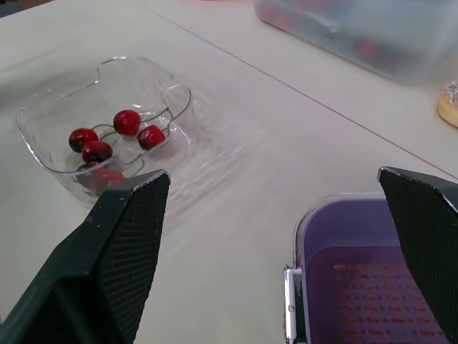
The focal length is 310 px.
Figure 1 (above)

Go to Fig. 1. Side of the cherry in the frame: left.
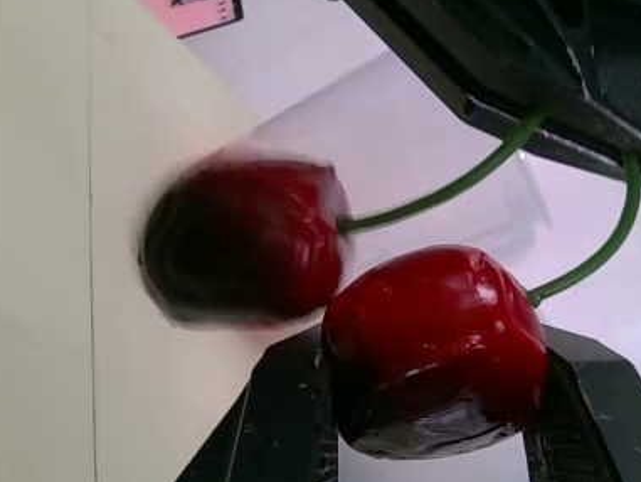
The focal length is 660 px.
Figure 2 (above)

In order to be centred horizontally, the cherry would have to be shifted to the left.
